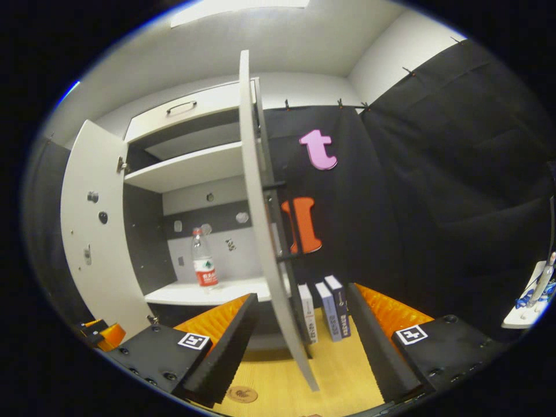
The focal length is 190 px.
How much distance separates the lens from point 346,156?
1.038m

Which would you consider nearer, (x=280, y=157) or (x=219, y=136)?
(x=219, y=136)

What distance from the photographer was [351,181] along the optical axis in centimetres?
101.0

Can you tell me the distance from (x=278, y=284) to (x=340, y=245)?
2.791ft

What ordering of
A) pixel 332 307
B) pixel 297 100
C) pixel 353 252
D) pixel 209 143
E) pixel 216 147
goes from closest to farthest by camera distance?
pixel 216 147 < pixel 332 307 < pixel 209 143 < pixel 353 252 < pixel 297 100

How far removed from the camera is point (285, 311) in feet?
0.600

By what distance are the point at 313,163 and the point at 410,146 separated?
0.597 metres

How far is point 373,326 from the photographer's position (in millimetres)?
72

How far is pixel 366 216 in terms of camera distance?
974 mm

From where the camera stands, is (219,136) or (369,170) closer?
(219,136)

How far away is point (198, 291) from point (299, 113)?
4.124 ft

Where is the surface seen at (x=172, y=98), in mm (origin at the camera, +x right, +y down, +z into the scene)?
(-419, -473, 502)

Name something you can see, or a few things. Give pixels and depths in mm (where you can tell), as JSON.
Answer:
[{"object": "wooden table", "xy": [331, 376]}, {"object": "bottle", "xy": [202, 258], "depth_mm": 511}, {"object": "white side shelf", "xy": [518, 317]}]

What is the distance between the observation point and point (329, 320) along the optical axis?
58.3 cm

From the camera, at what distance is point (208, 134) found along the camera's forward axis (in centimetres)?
62.4

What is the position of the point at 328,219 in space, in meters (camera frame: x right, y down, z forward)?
(0.271, 0.066, 0.976)

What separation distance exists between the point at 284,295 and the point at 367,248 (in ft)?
3.036

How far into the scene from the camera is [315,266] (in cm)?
93.8
